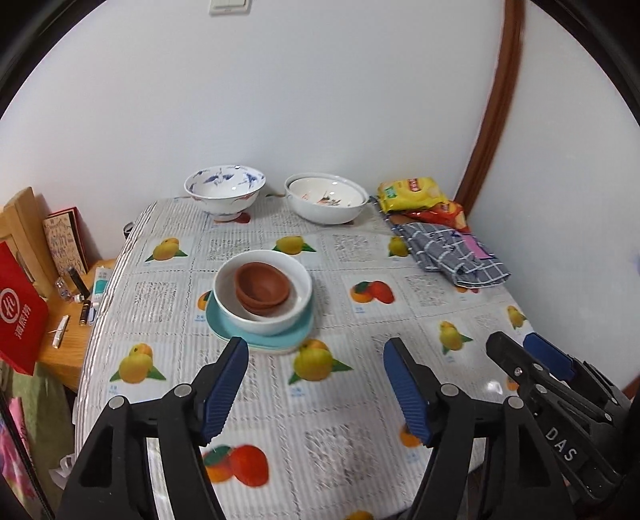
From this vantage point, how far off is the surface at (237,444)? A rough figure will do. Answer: That's 22 centimeters.
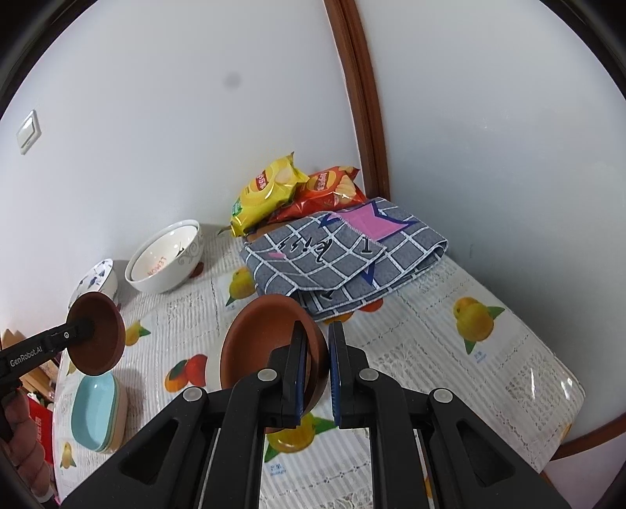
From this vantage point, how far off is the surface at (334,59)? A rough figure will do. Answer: That's 42 centimeters.
